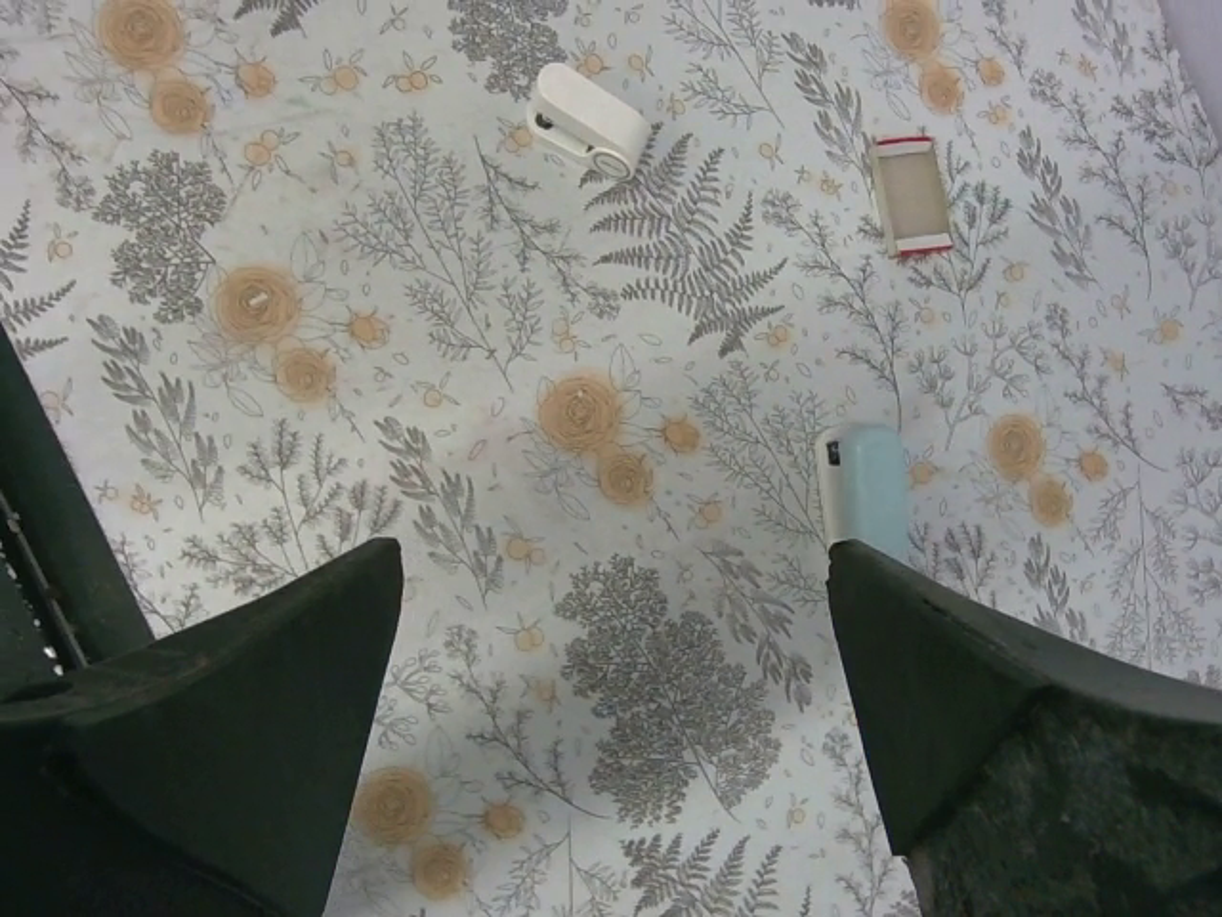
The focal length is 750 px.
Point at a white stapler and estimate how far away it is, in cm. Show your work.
Location: (579, 123)
Edge pixels: (533, 97), (642, 147)
Apparent span = √((642 − 533)² + (147 − 97)²) = 120 px
Actual span ≈ 6.0 cm
Distance from the camera = focal length × actual span / apparent span = 750 × 6.0 / 120 = 37.5 cm
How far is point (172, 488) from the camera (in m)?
0.36
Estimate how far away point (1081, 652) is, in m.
0.09
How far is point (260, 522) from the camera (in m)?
0.37
